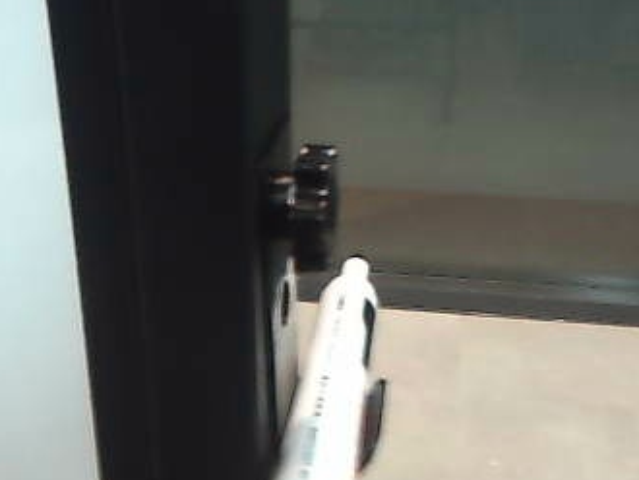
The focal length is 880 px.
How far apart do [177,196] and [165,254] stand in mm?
11

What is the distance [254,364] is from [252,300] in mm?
13

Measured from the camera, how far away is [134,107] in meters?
0.134

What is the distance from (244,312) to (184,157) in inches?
1.13

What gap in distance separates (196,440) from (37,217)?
0.049 m

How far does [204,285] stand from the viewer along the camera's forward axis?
5.74 inches

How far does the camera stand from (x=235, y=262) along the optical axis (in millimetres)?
144

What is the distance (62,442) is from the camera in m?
0.179

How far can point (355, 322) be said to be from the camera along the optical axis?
20.0 centimetres

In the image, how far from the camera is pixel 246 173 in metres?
0.138

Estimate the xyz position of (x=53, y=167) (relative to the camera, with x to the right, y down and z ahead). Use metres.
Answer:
(-0.047, -0.013, 0.155)

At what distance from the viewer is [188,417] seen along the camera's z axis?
0.157 meters

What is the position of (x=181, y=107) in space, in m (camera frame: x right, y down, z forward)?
(-0.021, -0.020, 0.133)

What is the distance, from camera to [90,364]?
170mm

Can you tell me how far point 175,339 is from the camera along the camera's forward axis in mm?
151

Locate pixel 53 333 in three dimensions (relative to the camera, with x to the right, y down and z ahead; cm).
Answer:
(-5.1, 1.8, 16.8)

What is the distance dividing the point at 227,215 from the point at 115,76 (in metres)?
0.028
